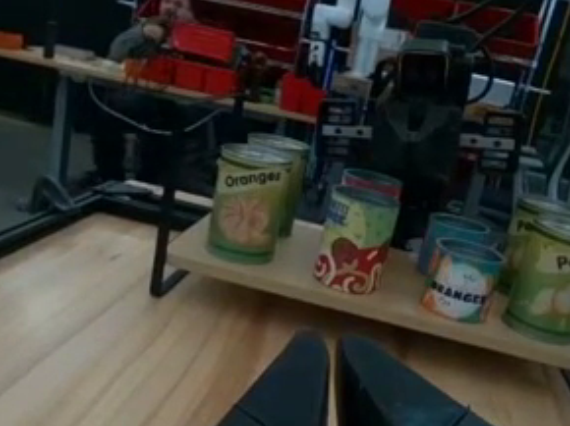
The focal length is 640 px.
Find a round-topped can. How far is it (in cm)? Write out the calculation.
Position in the image: (250, 191)
Edge pixels: (236, 262), (258, 148)
Size in the image = sqrt((258 - 236)^2 + (262 - 148)^2) = 116 px
Actual size ≈ 10.7 cm
Distance from the camera = focal length * actual size / size in the image = 640 * 10.7 / 116 = 59.0 cm
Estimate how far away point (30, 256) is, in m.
0.634
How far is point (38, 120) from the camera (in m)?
5.072
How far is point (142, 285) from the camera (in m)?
0.617
